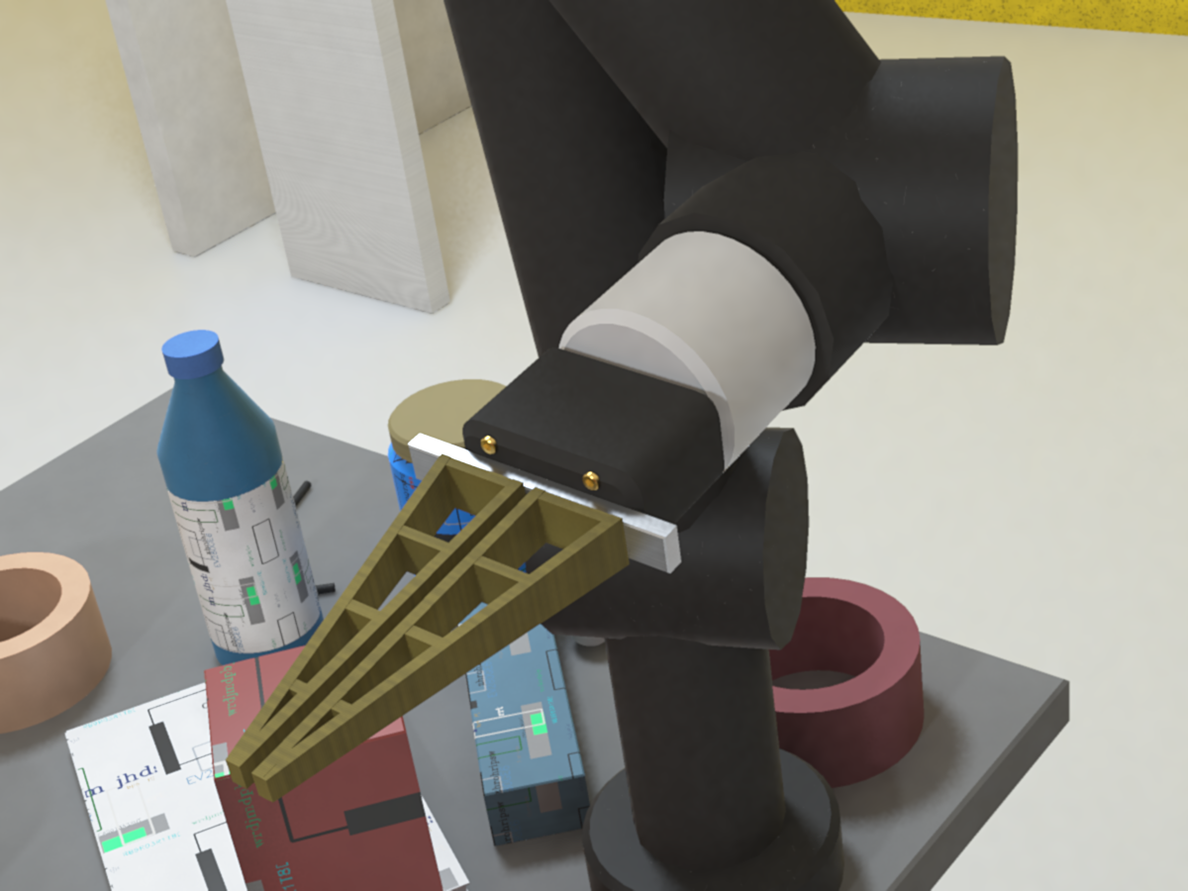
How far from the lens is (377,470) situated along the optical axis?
48.84 inches

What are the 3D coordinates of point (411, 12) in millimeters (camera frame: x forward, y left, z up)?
(3453, 331, 784)

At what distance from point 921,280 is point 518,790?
421 millimetres

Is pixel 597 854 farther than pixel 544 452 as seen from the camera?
Yes

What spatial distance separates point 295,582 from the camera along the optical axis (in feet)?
3.454

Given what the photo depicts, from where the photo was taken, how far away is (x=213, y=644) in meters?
1.077

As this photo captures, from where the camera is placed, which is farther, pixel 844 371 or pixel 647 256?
pixel 844 371

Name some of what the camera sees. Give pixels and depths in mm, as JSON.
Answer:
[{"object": "box", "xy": [527, 741], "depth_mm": 933}]

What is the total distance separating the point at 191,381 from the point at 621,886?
35.2 cm

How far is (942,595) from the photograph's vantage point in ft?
6.957

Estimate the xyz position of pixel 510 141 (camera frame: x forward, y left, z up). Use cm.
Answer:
(62.8, 2.8, 10.0)

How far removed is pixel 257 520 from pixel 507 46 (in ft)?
1.565

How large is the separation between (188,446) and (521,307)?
6.206 feet

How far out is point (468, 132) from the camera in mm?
3527

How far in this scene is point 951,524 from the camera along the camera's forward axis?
2.237 metres

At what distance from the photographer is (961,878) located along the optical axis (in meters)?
1.749

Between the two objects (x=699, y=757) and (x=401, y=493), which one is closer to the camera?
(x=699, y=757)

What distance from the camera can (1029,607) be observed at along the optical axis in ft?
6.830
